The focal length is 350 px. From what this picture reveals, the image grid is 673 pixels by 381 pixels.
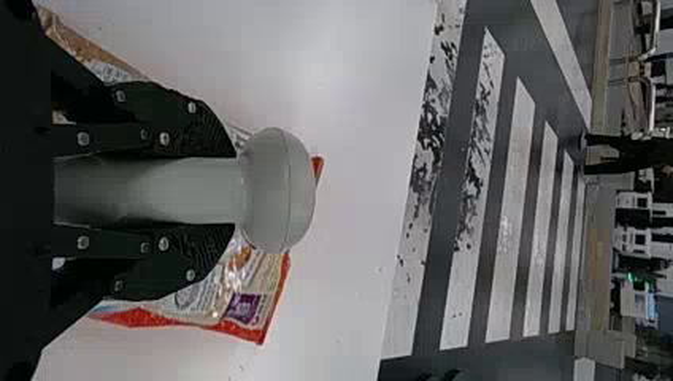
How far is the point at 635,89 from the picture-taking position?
812.6 centimetres

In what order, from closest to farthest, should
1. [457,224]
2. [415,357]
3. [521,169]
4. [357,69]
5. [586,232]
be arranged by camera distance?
[357,69], [415,357], [457,224], [521,169], [586,232]

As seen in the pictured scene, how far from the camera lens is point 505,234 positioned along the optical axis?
2.861 meters

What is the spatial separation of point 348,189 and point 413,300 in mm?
1655

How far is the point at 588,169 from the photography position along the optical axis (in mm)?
5194

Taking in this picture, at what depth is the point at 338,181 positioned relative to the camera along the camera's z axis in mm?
393

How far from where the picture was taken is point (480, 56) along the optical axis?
7.990ft

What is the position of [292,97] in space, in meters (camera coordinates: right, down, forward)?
(-0.049, -0.091, 0.345)

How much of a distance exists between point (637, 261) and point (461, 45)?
27.165ft

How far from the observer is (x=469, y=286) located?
239.6cm

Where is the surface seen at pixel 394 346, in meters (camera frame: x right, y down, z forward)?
(0.271, 0.816, 1.774)

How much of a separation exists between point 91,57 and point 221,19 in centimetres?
12.4

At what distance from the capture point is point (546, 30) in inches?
142.13

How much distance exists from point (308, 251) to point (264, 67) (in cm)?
18.8

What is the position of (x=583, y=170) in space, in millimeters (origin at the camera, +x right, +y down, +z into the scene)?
(3640, -277, 5157)

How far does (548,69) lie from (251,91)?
4.251 meters

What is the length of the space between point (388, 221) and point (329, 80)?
0.650ft

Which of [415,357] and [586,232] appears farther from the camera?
[586,232]

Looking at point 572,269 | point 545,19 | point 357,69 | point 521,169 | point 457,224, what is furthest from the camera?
point 572,269

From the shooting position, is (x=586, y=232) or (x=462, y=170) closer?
(x=462, y=170)

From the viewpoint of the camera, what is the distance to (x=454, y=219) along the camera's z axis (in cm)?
221.6

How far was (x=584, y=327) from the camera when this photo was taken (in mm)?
5112
